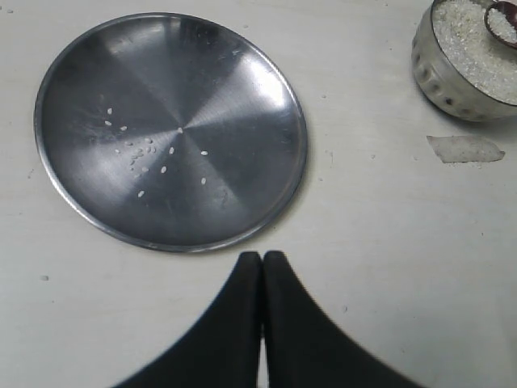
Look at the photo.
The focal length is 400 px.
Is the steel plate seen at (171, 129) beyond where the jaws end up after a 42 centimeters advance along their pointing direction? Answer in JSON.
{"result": false}
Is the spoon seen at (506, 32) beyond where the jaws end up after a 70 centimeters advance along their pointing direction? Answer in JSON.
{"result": false}
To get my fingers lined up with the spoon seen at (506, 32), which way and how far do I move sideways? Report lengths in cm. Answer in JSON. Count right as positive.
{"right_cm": 24.8}
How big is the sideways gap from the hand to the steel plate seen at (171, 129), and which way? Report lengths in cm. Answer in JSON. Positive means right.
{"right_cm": -6.8}
